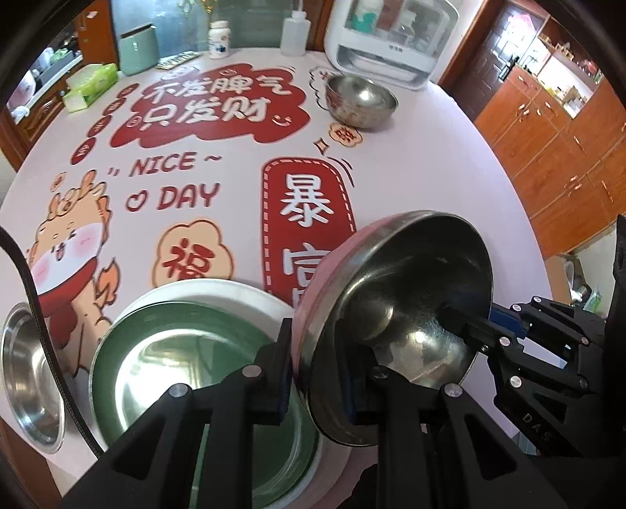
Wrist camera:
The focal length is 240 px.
Query: Need depth of the spot at [460, 388] from the camera. Roughly is fine.
Result: roughly 0.06 meters
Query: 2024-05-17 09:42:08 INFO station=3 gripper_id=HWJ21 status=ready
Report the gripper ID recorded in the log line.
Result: The gripper ID is HWJ21.
Query: Between the pink-backed steel plate at [398, 305] and the spot at [403, 141], which is further from where the shot was taken?
Result: the spot at [403, 141]
Query: Depth-wise, the spot at [357, 316] or the white plate at [243, 289]: which comes first?
Result: the spot at [357, 316]
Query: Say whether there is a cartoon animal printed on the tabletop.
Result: Yes, there is.
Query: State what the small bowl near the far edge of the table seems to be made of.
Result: It seems to be made of shiny metal, such as stainless steel.
Query: how much farther is the spot at [261, 321] compared to the spot at [482, 346]
Roughly is fine.
Result: roughly 0.07 meters
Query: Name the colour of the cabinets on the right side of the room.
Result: The cabinets are orange-brown.
